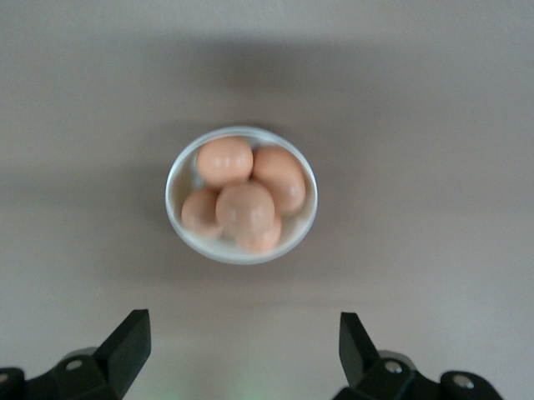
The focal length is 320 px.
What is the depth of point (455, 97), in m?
0.271
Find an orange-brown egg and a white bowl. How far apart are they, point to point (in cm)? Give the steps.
Orange-brown egg: at (225, 160), depth ≈ 23.7 cm
White bowl: at (184, 179), depth ≈ 26.4 cm
Gap across the image ≈ 3.9 cm
Depth gap = 26.4 - 23.7 = 2.7 cm
Straight-line distance = √(gap across the image² + depth gap²) = √(3.9² + 2.7²) = 4.7 cm
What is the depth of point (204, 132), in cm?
27.4
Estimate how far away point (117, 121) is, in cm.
26.5
